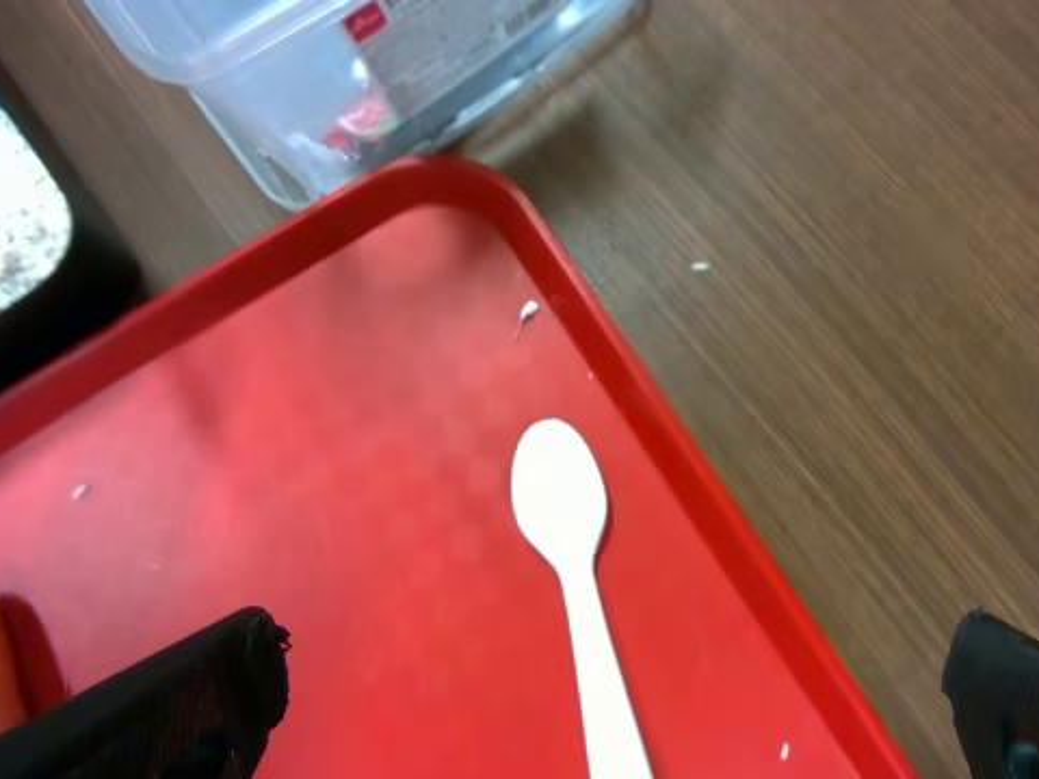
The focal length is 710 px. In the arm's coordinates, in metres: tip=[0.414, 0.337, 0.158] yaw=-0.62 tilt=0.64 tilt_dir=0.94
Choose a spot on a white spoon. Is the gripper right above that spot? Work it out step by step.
White spoon: pixel (559, 509)
Going straight down, the gripper lands at: (612, 577)
Error right in the picture ≈ -0.020 m
Error up in the picture ≈ 0.025 m
Picture right, in the arm's axes = (cos(yaw), sin(yaw)) = (cos(-0.62), sin(-0.62)) = (0.814, -0.581)
Picture up, in the arm's axes = (-sin(yaw), cos(yaw)) = (0.581, 0.814)
Move = error right * picture right + error up * picture up = -0.020 * (0.814, -0.581) + 0.025 * (0.581, 0.814) = (-0.002, 0.032) m
Goal = tip + move = (0.414, 0.337) + (-0.002, 0.032) = (0.412, 0.369) m
Length of the move = sqrt((-0.002)^2 + 0.032^2) = 0.032 m
Lined up (within 0.02 m)? 0.032 >= 0.02, so no
